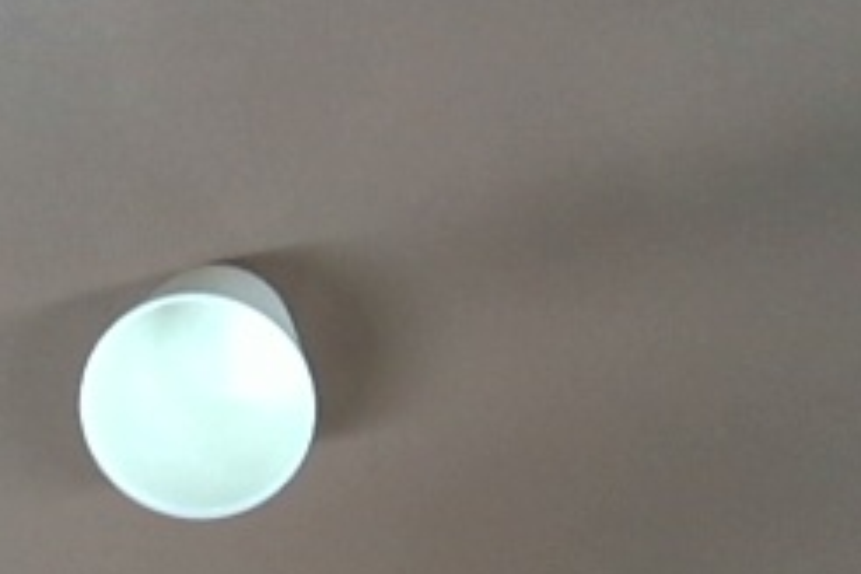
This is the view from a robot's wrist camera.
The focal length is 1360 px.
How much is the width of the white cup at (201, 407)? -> approx. 76mm
